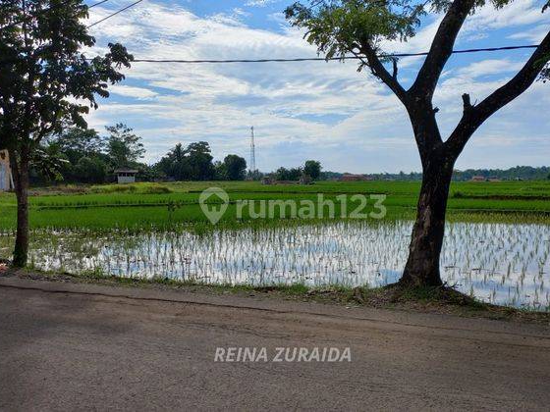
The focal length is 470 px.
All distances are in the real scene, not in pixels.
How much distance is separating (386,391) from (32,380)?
9.19 feet

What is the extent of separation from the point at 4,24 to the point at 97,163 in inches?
1782

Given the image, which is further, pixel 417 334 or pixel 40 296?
pixel 40 296

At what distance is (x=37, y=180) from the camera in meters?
48.4

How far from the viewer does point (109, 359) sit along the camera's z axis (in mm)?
4269

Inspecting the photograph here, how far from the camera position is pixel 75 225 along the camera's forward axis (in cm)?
1623

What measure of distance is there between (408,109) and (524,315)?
129 inches

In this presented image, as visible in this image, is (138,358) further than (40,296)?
No

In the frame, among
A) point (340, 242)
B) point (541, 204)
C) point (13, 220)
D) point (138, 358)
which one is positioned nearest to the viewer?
point (138, 358)

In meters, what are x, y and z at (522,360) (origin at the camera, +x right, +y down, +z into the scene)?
(2.20, 1.38, 4.13)

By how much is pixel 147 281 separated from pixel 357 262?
4659mm

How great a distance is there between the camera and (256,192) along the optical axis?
1425 inches

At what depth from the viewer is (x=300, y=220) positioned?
18.5 meters

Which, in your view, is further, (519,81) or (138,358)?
(519,81)

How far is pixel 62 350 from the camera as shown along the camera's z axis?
4.51 metres

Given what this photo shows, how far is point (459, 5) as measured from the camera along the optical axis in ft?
21.3

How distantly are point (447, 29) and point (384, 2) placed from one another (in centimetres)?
136

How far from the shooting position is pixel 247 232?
1464 centimetres

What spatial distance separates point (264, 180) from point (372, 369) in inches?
2205

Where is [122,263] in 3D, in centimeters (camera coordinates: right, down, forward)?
(-327, 123, 1028)

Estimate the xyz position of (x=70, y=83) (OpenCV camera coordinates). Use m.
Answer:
(-3.61, -2.16, 8.51)

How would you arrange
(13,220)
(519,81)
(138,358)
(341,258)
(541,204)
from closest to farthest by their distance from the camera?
(138,358), (519,81), (341,258), (13,220), (541,204)

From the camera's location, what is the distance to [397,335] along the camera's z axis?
15.8 ft
